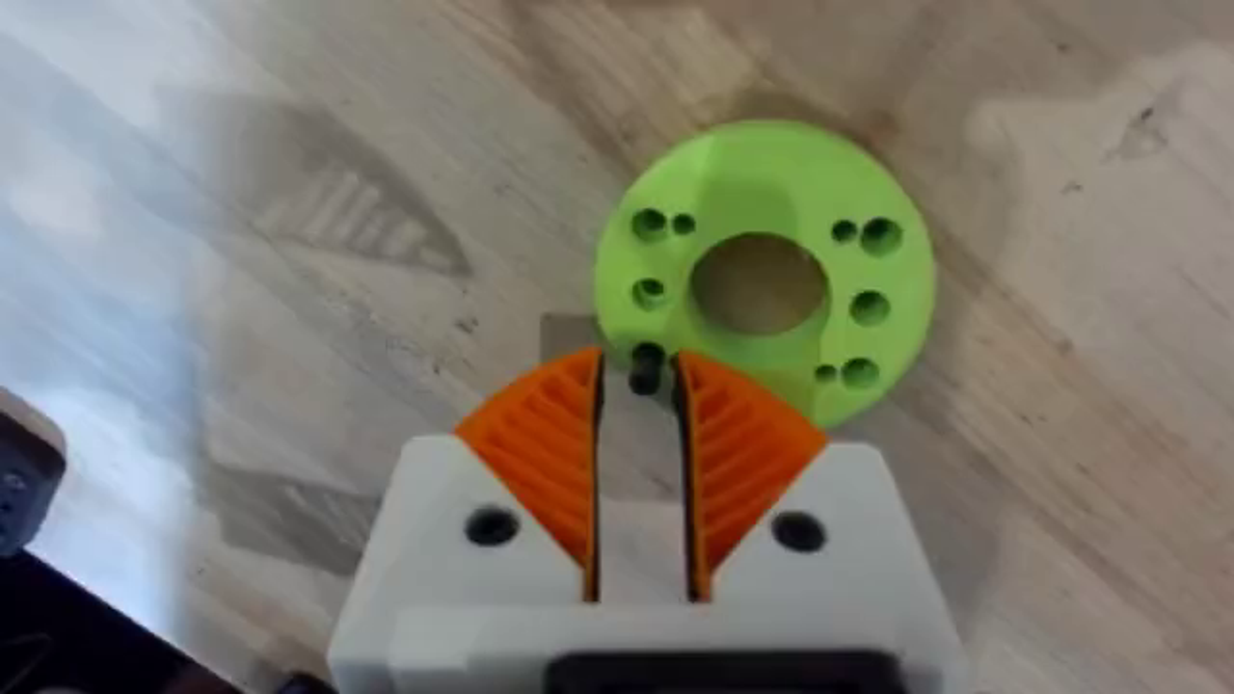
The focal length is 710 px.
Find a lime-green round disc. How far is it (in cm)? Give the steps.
Pixel: (764, 176)
Opposite edges: (618, 206), (930, 315)
Apparent span = √((930 − 618)² + (315 − 206)²) = 330 px
Actual span ≈ 8.4 cm
Depth = focal length × actual span ÷ apparent span = 710 × 8.4 ÷ 330 = 18.1 cm
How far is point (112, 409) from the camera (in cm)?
27.1
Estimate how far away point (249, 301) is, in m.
0.240
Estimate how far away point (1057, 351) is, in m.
0.196
